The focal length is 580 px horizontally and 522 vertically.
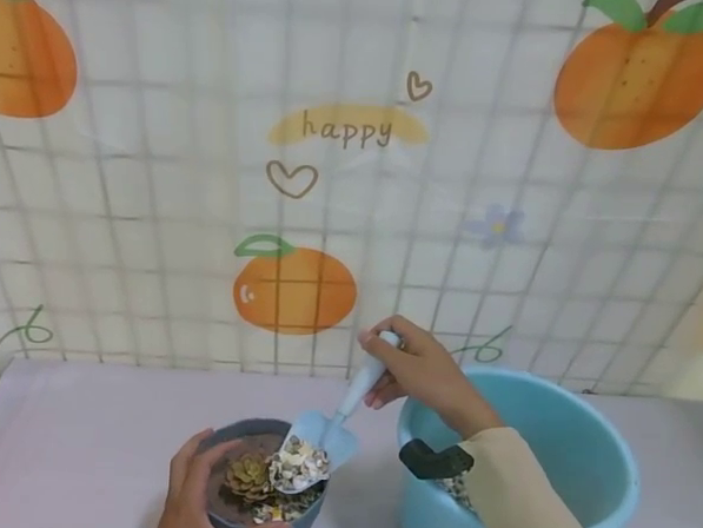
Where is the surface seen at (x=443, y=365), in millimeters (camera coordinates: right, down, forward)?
(83, 102, 534)

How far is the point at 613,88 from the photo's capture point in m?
0.567

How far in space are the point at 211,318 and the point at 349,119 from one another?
0.352 metres

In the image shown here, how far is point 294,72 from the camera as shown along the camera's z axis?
0.560 metres

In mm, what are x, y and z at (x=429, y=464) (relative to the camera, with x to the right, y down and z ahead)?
(63, 183, 483)

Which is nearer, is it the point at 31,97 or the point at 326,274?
the point at 31,97

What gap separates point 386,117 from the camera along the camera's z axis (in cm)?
59.2

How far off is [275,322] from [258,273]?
9.4cm

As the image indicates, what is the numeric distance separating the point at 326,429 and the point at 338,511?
0.130 metres

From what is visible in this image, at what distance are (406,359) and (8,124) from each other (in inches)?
19.25

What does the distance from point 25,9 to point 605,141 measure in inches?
22.44

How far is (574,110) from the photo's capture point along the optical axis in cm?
58.3

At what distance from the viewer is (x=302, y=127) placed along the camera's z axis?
1.945 ft

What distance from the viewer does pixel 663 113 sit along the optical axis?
1.936 ft

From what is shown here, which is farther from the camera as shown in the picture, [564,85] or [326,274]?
[326,274]

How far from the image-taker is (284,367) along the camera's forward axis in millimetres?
844

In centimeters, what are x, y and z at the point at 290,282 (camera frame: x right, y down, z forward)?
(-7.7, 2.6, 73.0)

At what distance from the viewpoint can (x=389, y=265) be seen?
2.347 feet

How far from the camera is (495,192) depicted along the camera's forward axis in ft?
2.107

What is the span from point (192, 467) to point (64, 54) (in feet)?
1.469
